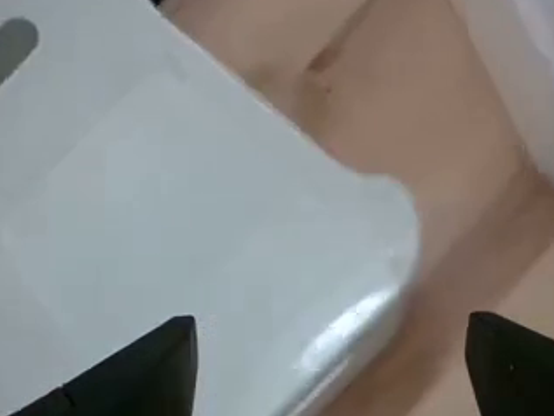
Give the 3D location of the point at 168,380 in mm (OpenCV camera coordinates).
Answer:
(-17, 27, 87)

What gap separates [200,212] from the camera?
0.253 m

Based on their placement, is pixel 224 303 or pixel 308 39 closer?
pixel 224 303

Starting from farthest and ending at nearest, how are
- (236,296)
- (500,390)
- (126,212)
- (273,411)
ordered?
1. (126,212)
2. (236,296)
3. (273,411)
4. (500,390)

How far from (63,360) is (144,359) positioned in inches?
7.22

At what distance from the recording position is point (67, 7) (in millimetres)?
239

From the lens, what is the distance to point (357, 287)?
22.2 cm

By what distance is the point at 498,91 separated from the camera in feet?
0.769

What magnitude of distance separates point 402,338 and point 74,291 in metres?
0.148

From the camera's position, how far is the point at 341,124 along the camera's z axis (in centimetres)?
25.0

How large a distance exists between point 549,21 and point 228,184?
0.139 m

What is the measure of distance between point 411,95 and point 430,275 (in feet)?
0.262

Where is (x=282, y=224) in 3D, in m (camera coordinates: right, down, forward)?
(0.002, 0.007, 0.239)

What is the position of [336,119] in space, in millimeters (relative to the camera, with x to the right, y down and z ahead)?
(26, -39, 252)

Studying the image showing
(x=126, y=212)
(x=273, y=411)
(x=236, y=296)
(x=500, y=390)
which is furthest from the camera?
(x=126, y=212)

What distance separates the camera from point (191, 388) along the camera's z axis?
0.100 metres

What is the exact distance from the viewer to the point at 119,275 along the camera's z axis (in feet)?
0.831

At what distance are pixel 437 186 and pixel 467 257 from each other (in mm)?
32

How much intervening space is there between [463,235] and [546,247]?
0.097 ft

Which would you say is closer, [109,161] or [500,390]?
[500,390]

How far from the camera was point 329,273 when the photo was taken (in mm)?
227

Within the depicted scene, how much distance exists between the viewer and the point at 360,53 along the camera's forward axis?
0.856 ft
